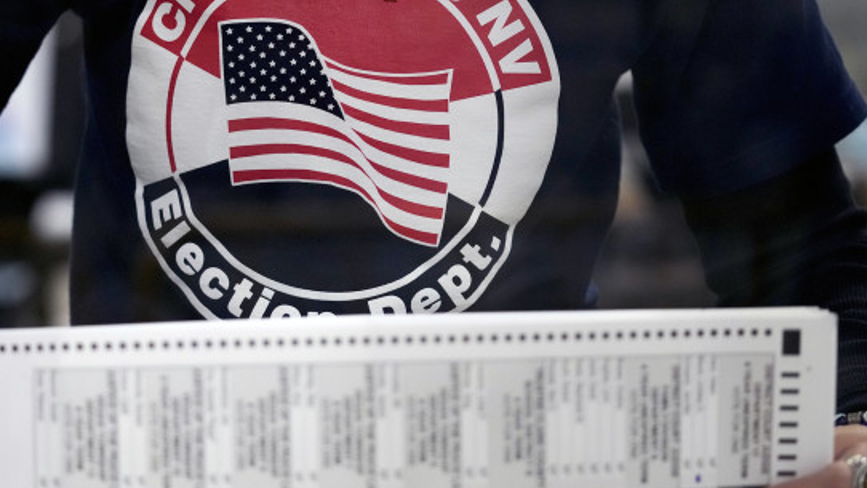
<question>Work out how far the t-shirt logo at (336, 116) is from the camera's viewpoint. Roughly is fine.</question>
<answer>about 30 inches</answer>
